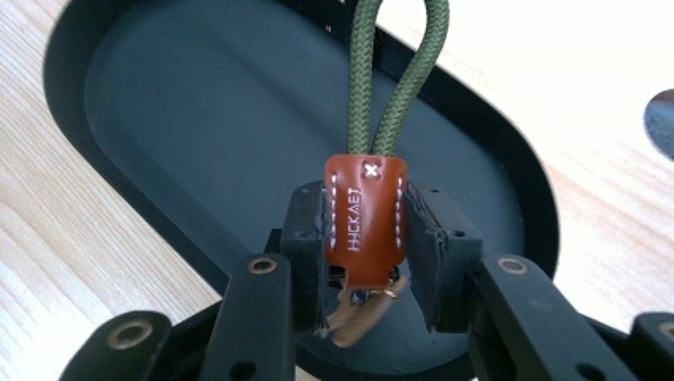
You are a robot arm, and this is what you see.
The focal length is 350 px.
Estimate the real-world distance between the spot at x=139, y=35 and the black oval tray at x=197, y=102. Report lengths in cm. Use a full sentence. Answer none if you can't see it.
Answer:
The real-world distance between the spot at x=139, y=35 and the black oval tray at x=197, y=102 is approximately 6.8 cm.
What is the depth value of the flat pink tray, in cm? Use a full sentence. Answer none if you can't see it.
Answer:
none
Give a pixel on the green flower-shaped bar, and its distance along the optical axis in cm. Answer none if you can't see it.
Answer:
none
The spot at x=29, y=197 nearer to the lens than the brown leather key strap? Answer yes or no. Answer none if you can't see it.
Answer:
no
Is the spot at x=271, y=153 at less than 10 cm from the camera? Answer yes or no.
Answer:
no
